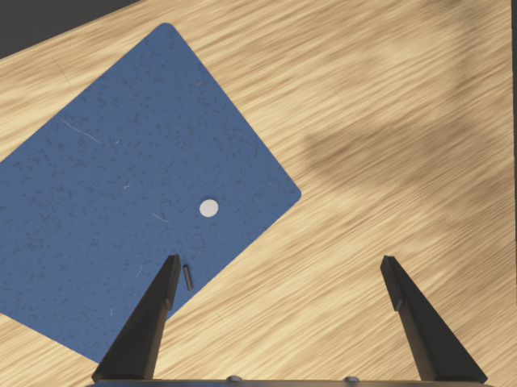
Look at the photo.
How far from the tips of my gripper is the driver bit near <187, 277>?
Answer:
245 millimeters
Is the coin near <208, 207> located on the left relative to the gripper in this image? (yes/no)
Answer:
Yes
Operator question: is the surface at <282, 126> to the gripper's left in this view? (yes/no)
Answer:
No
